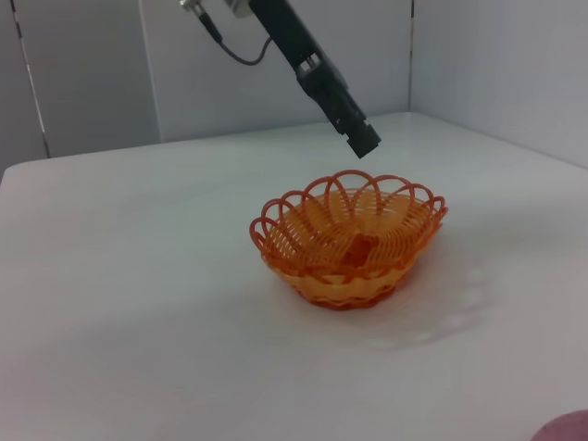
Looking at this photo, what's the depth of the spot at pixel (45, 93)? Tell me briefly. About 111.2cm.
I want to know how far the spot at pixel (172, 308) is from the camera. Tell me briefly. The spot at pixel (172, 308) sits about 37.3cm away.
How long would a straight line from the spot at pixel (326, 401) to the spot at pixel (417, 131) be? Tell me briefly. My estimate is 55.7cm.
Can you see whether the spot at pixel (410, 65) or the spot at pixel (301, 154) is farther from the camera? Tell me briefly. It would be the spot at pixel (410, 65).
Which has the larger depth value, the spot at pixel (159, 272) or the spot at pixel (417, 131)? Tell me briefly. The farther one is the spot at pixel (417, 131).
If you measured straight from the spot at pixel (301, 154) to the spot at pixel (172, 308) with a ruler, what would you get? Tell me briefly. Close to 36.5cm.
